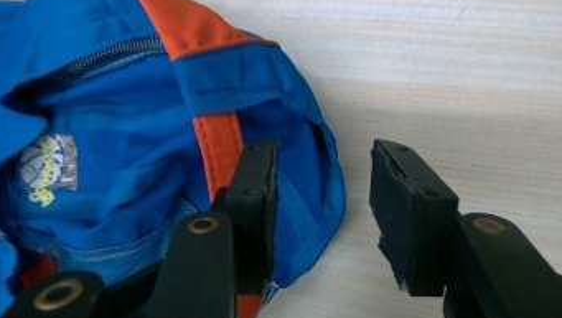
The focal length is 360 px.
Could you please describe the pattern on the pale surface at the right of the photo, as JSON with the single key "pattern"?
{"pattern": "wood grain"}

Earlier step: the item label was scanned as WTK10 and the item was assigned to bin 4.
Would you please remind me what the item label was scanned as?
The item label was scanned as WTK10.

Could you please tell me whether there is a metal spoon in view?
No, there isn't one.

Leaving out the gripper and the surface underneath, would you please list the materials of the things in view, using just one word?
Fabric

How far is the point located at 107,127 from where the picture was taken? No need to be exact.
7 inches

Can you measure the point located at 107,127 to pixel 351,107? No need to be exact.
5 inches

